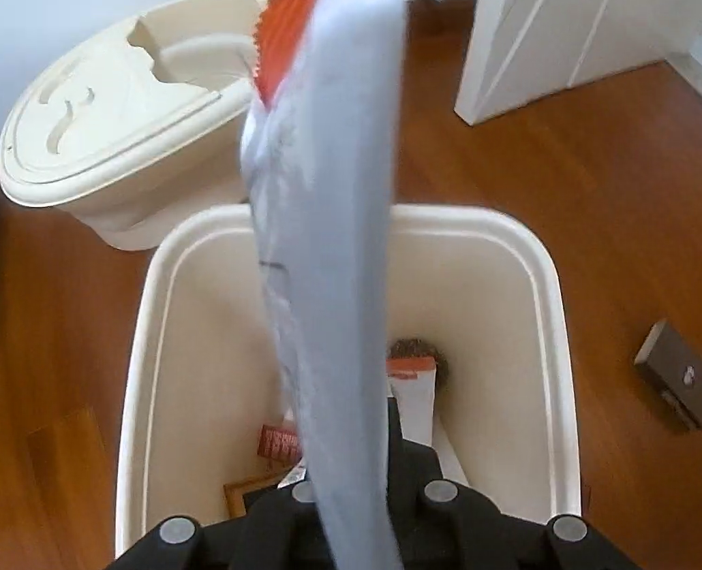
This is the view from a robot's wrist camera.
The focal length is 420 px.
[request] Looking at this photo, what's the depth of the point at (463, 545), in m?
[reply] 0.062 m
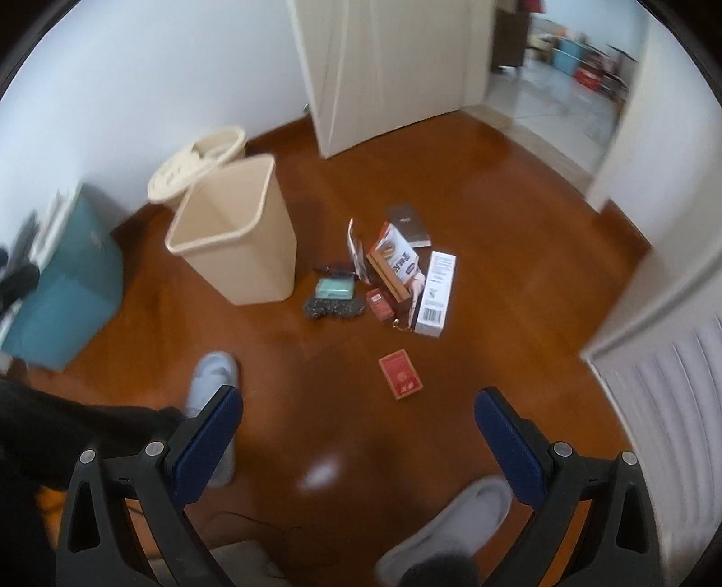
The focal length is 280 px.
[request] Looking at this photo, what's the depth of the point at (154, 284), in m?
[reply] 0.714 m
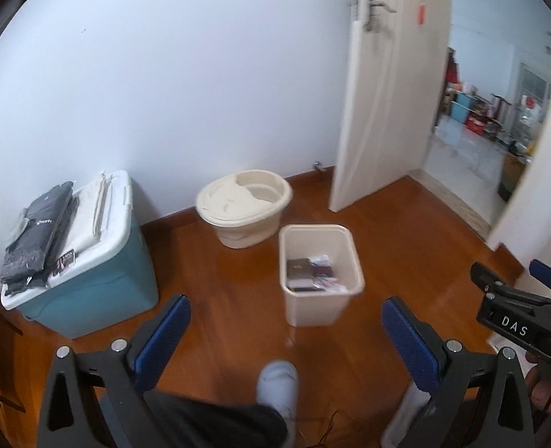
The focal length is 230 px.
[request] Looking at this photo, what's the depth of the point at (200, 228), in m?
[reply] 1.037 m
